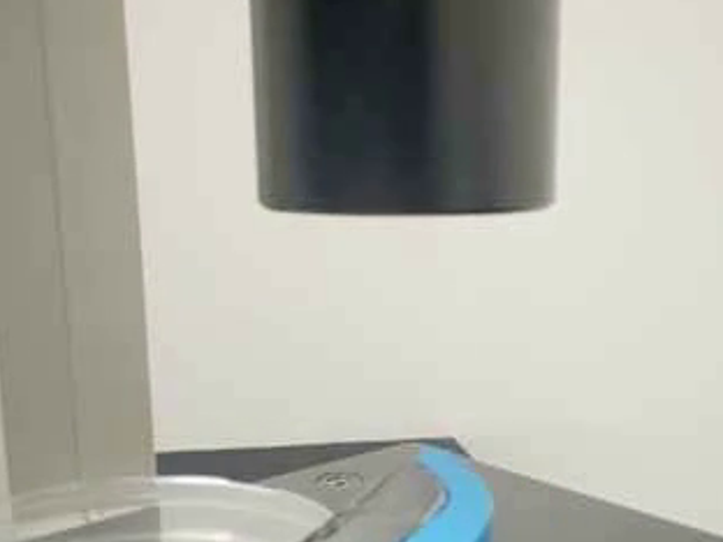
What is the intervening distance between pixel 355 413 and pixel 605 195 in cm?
25.5

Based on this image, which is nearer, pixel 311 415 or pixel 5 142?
pixel 5 142

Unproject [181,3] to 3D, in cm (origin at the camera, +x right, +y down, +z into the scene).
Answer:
(-13.3, -19.9, 80.4)

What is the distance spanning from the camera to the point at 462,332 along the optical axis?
69.9 cm

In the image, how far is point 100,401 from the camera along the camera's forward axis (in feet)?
0.83

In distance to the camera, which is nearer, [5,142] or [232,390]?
[5,142]

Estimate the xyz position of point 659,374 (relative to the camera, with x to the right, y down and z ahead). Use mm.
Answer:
(182, 63, 602)

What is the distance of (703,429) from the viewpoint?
581 mm

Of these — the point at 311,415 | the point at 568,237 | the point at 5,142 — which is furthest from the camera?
the point at 311,415

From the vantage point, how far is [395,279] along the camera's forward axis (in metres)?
0.73

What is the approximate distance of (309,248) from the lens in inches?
30.38

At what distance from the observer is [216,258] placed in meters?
0.82

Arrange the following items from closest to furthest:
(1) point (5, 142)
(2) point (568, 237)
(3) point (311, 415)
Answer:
(1) point (5, 142)
(2) point (568, 237)
(3) point (311, 415)

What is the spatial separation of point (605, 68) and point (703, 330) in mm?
172

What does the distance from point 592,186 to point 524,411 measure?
156mm

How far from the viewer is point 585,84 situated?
0.64 metres

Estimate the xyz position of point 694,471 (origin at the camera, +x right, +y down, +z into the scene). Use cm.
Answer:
(20.0, 12.0, 58.5)

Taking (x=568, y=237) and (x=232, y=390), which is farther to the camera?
(x=232, y=390)

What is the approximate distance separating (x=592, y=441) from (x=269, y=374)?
0.901 feet

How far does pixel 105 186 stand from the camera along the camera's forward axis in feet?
0.81

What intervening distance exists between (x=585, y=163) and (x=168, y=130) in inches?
13.62

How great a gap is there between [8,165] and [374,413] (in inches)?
21.09

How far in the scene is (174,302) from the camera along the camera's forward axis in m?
0.85
